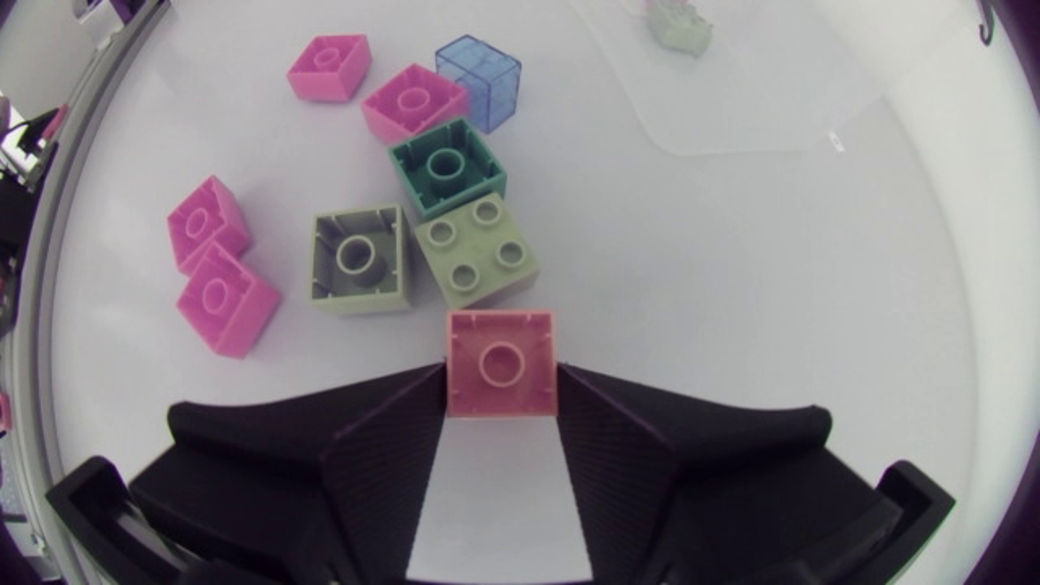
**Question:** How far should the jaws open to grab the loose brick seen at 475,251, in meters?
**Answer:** 0.030 meters

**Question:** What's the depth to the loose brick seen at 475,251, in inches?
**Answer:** 4.6 inches

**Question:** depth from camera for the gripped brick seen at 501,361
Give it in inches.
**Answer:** 5.2 inches

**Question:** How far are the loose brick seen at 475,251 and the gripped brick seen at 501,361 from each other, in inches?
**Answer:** 1.7 inches

